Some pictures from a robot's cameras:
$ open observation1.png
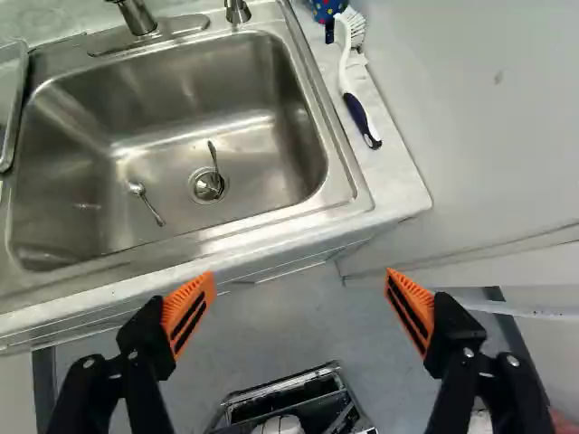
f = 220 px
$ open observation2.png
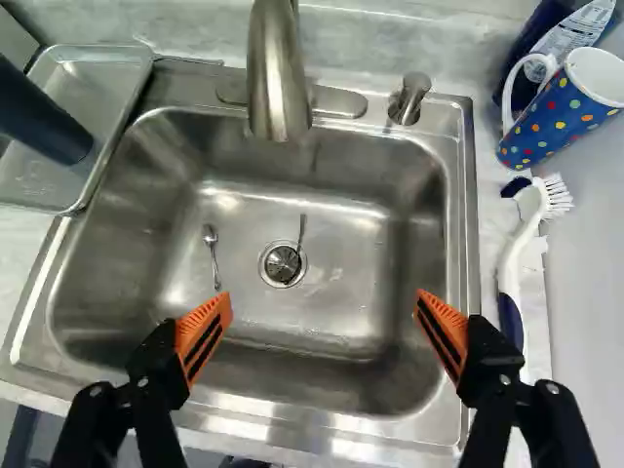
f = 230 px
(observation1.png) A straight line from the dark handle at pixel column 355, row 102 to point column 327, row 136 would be 2.9 inches long.
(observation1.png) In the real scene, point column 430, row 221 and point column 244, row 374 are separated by 37.2 inches, point to point.
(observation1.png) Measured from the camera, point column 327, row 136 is 15.0 inches away.
